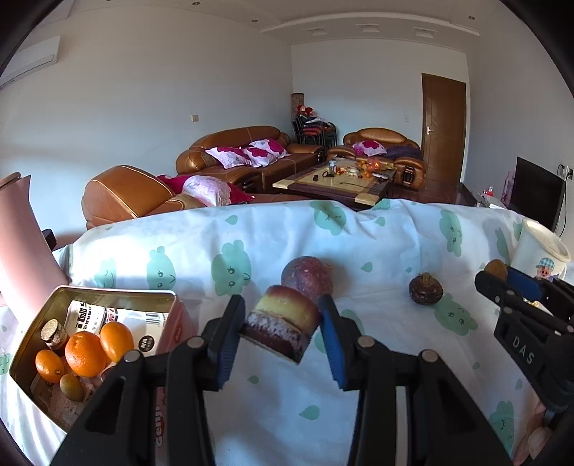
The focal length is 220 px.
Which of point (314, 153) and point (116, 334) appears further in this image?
point (314, 153)

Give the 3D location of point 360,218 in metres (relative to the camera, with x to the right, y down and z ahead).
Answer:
(0.091, -0.031, 0.239)

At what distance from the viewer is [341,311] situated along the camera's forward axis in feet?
0.654

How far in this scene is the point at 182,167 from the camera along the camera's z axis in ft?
7.217

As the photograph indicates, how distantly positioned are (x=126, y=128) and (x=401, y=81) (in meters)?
4.307

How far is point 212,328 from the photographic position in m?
0.086

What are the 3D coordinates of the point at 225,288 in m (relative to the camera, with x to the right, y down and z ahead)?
(-0.058, 0.046, 0.223)

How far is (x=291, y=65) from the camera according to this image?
11.314 ft

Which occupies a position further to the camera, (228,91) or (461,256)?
(228,91)

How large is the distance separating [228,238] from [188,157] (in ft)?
7.790

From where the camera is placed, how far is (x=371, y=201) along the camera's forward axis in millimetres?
1271

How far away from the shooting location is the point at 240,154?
2.231m

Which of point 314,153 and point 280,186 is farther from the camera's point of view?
point 314,153

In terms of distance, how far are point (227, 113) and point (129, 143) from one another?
1.512 meters

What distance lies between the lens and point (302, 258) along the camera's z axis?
0.198 m

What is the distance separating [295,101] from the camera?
3804mm

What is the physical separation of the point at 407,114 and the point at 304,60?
2.316 meters

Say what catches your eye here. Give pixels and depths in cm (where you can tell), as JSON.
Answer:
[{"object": "dark brown wrinkled fruit", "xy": [426, 289], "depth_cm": 18.5}, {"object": "purple passion fruit", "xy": [307, 278], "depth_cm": 18.2}, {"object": "open tin", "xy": [47, 315]}, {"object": "cut fruit wedge", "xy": [282, 323], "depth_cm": 9.0}]
